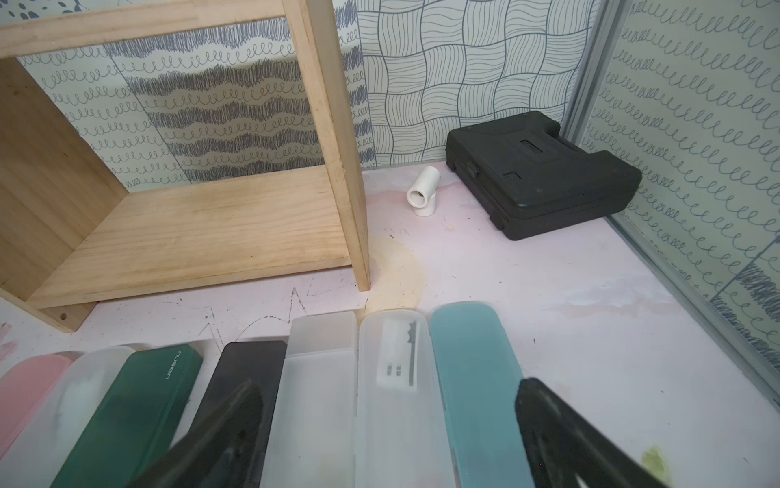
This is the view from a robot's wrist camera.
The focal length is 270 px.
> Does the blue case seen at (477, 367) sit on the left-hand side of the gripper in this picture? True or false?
false
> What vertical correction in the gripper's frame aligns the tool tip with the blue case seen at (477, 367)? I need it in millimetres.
down 131 millimetres
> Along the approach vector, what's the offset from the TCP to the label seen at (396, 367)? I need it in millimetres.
124 millimetres
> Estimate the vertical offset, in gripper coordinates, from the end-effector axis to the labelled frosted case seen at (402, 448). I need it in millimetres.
down 152 millimetres
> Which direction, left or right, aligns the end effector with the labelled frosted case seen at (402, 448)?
right
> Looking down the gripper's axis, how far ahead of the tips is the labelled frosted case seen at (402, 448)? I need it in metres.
0.06 metres
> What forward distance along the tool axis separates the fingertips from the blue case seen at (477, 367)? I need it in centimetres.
12 centimetres
